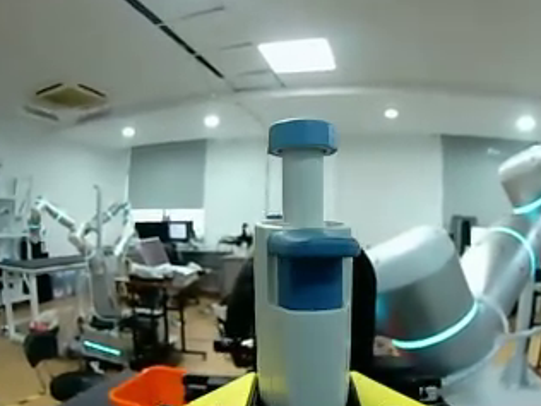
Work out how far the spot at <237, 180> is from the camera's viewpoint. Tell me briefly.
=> The depth at the spot at <237, 180> is 19.0 feet.
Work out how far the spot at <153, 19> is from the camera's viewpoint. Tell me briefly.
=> The depth at the spot at <153, 19> is 7.9 feet.
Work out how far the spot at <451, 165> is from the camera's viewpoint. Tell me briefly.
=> The depth at the spot at <451, 165> is 16.1 feet.
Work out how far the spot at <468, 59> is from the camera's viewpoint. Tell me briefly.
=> The depth at the spot at <468, 59> is 9.0 feet.
